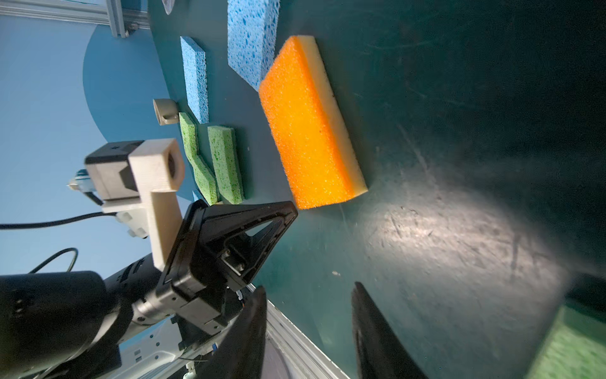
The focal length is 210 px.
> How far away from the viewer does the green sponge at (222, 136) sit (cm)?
about 31.6cm
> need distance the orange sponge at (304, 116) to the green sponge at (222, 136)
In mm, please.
about 201mm
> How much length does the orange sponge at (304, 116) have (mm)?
about 114mm
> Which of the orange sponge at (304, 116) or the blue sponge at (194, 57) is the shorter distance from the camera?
the orange sponge
